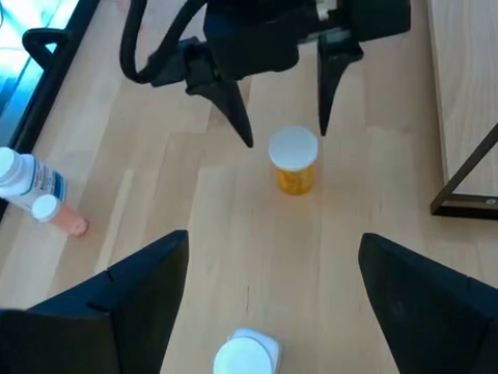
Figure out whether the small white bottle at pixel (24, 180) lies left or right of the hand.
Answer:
left
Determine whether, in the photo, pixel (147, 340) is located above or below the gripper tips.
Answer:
below
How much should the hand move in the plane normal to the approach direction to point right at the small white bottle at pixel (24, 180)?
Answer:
left by 24.1 cm, down by 5.4 cm
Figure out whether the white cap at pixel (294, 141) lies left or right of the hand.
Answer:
right
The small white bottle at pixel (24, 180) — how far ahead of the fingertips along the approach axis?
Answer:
23.3 cm
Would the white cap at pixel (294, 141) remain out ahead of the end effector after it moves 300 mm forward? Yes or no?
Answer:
no
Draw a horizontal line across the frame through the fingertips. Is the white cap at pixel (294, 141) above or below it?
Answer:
above
